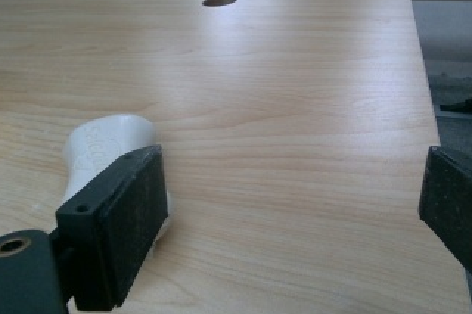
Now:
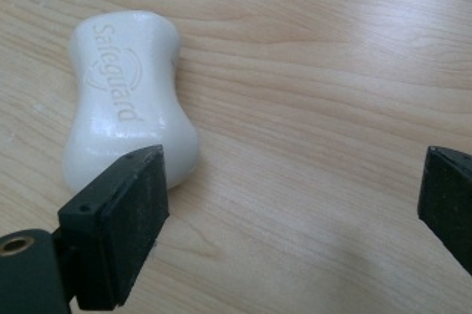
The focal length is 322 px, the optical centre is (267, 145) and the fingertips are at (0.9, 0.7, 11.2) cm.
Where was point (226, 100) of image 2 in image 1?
[199, 173]
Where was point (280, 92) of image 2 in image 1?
[245, 159]
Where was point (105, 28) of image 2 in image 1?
[93, 129]
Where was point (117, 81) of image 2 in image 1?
[100, 162]
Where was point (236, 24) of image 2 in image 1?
[205, 117]
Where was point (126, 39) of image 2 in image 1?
[109, 132]
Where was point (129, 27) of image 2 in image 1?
[111, 124]
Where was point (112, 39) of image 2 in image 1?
[98, 134]
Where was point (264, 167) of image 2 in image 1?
[236, 219]
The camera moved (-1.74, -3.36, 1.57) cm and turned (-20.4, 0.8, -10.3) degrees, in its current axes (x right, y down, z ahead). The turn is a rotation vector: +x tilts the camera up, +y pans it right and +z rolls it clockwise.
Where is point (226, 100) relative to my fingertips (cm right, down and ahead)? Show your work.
Same point in image 1: (199, 173)
Lens distortion: small
Without the rotation = (199, 173) rotated by (20.4, -0.8, 10.3) degrees = (198, 43)
Parallax in y = 43 - 100 = -57 px
Pixels from centre = 43 - 145 = -102 px
Depth = (focal length * move down - pixels from centre * move ahead) / parallax = (322 * (-3.36) - (-102) * 1.57) / (-57) = (-1081.92 - (-160.14)) / (-57) = -921.78 / (-57) = 16.2 cm
Right of the camera = (x - centre x) * depth / focal length = (226 - 267) * 16.2 / 322 = -2.1 cm
Down from the camera = (y - centre y) * depth / focal length = (100 - 145) * 16.2 / 322 = -2.3 cm
From the fingertips = (right, down, depth) - fingertips = (-2.1, -2.3, 16.2) - (0.9, 0.7, 11.2) = (-3.0, -3.0, 5.0) cm
Between the fingers? no
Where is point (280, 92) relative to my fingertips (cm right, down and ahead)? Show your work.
Same point in image 1: (245, 159)
Lens distortion: small
Without the rotation = (245, 159) rotated by (20.4, -0.8, 10.3) degrees = (248, 37)
Parallax in y = 37 - 92 = -55 px
Pixels from centre = 37 - 145 = -108 px
Depth = (focal length * move down - pixels from centre * move ahead) / parallax = (322 * (-3.36) - (-108) * 1.57) / (-55) = (-1081.92 - (-169.56)) / (-55) = -912.36 / (-55) = 16.6 cm
Right of the camera = (x - centre x) * depth / focal length = (280 - 267) * 16.6 / 322 = 0.7 cm
Down from the camera = (y - centre y) * depth / focal length = (92 - 145) * 16.6 / 322 = -2.7 cm
From the fingertips = (right, down, depth) - fingertips = (0.7, -2.7, 16.6) - (0.9, 0.7, 11.2) = (-0.2, -3.4, 5.4) cm
Between the fingers? no
